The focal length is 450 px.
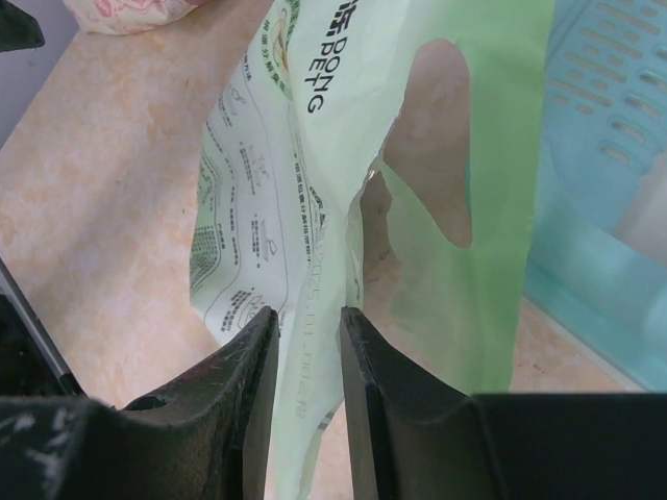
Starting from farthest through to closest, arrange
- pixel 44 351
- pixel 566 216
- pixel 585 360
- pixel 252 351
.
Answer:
pixel 44 351 > pixel 585 360 > pixel 566 216 > pixel 252 351

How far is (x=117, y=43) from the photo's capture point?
529 millimetres

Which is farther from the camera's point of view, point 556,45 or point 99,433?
point 556,45

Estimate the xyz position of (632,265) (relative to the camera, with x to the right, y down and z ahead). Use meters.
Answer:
(0.123, 0.006, 0.187)

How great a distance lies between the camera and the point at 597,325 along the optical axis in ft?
0.685

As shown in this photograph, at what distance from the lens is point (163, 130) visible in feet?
1.566

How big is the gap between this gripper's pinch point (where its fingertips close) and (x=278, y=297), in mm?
113

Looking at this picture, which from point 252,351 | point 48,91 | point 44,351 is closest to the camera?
point 252,351

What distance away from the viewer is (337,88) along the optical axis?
6.25 inches

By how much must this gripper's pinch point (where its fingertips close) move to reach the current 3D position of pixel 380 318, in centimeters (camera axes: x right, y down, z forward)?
(4.5, 3.2, 20.9)

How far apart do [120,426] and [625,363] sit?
22.7 cm

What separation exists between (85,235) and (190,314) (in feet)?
0.575

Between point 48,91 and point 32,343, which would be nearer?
point 32,343

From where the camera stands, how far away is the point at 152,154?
18.82 inches

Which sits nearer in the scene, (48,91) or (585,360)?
(585,360)

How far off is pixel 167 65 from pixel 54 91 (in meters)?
0.185

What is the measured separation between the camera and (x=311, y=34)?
0.577ft

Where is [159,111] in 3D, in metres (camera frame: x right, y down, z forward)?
(-0.188, -0.150, 0.484)

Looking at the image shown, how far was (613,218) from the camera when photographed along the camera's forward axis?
0.723 ft

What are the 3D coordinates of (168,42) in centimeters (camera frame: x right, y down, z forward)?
(-18.4, -23.2, 49.6)

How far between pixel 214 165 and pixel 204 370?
0.773 ft

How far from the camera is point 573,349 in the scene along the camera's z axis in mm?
305

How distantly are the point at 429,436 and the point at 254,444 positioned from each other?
0.062 m

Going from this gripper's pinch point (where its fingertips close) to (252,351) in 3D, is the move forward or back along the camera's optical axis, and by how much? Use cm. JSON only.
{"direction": "back", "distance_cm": 4.7}

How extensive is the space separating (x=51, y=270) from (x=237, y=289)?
1.155 ft

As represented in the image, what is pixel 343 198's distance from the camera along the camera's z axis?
5.89 inches

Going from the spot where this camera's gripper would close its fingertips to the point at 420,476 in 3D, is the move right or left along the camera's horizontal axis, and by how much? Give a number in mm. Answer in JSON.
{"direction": "right", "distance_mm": 18}
